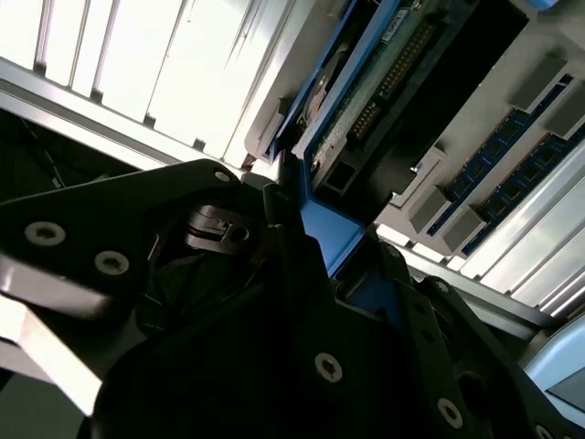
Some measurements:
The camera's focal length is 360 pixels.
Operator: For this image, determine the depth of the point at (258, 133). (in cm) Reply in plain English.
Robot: The z-distance from the camera to the point at (258, 133) is 26.5 cm.
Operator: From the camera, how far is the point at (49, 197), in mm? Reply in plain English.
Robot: Relative to the camera, the point at (49, 197) sits at a depth of 74 mm.
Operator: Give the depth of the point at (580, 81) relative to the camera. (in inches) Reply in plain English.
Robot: Measured from the camera, the point at (580, 81) is 9.6 in away.
